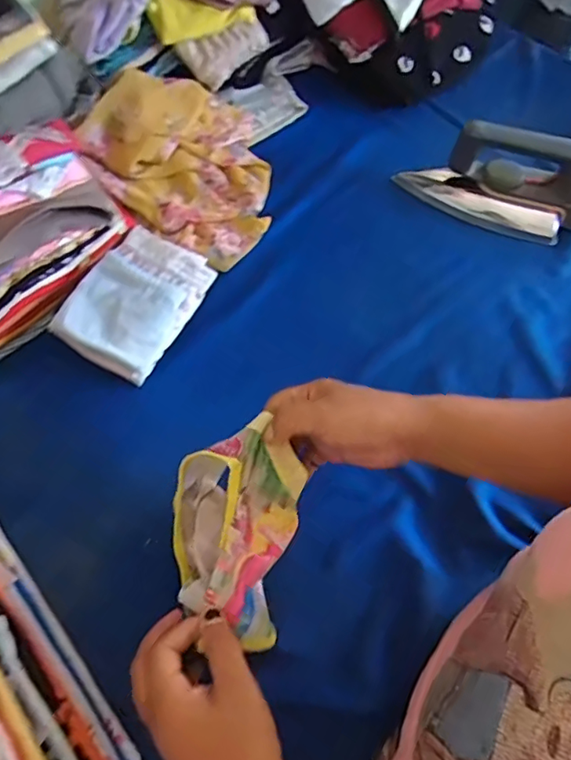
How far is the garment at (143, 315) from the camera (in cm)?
56.1
